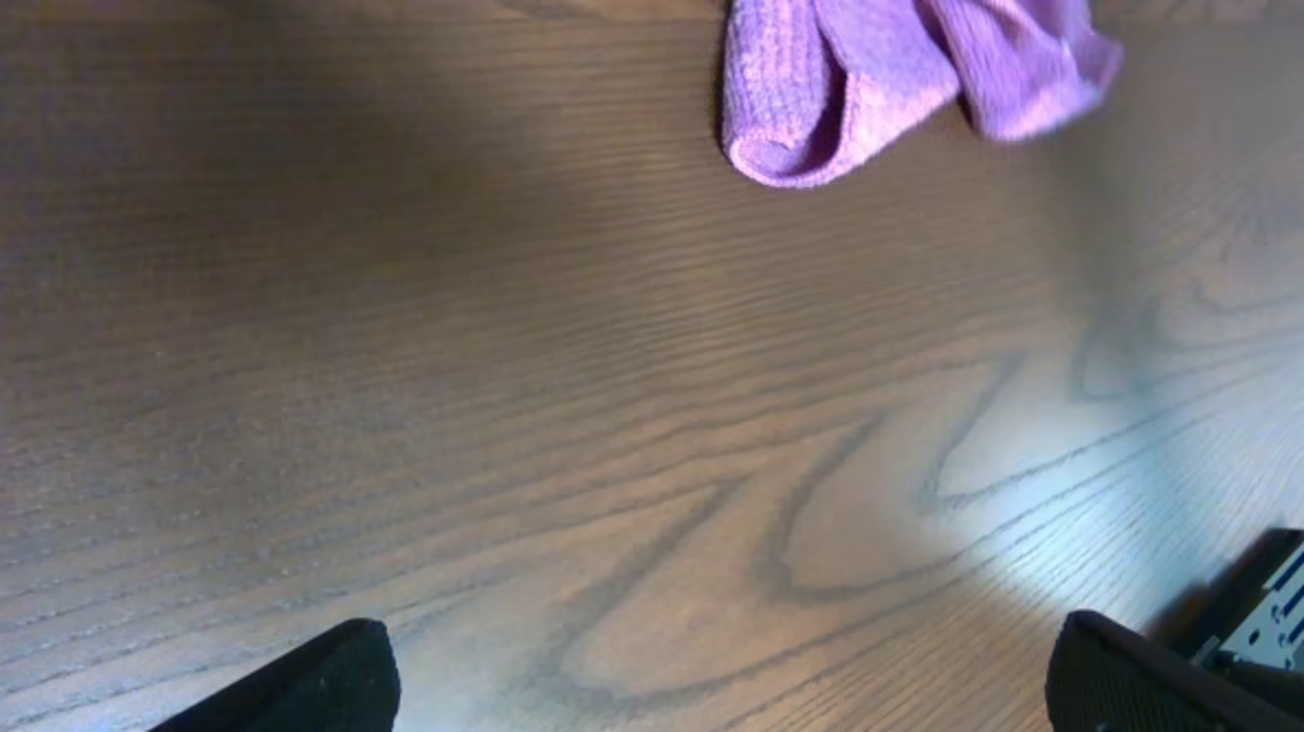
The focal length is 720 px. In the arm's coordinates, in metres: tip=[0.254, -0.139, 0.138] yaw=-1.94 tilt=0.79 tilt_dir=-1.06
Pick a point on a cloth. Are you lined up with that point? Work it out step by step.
Cloth: pixel (843, 67)
Where the gripper would land, going straight down: (443, 552)
Gap right in the picture ≈ 0.149 m
Gap up in the picture ≈ 0.199 m
Picture right, in the arm's axes = (cos(yaw), sin(yaw)) = (cos(-1.94), sin(-1.94)) = (-0.361, -0.933)
Picture up, in the arm's axes = (-sin(yaw), cos(yaw)) = (0.933, -0.361)
Move = gap right × picture right + gap up × picture up = 0.149 × (-0.361, -0.933) + 0.199 × (0.933, -0.361) = (0.132, -0.211) m
Target = tip + move = (0.254, -0.139) + (0.132, -0.211) = (0.386, -0.350) m
Distance to move = √(0.132² + (-0.211)²) = 0.249 m
Lined up (within 0.02 m)? 0.249 ≥ 0.02, so no
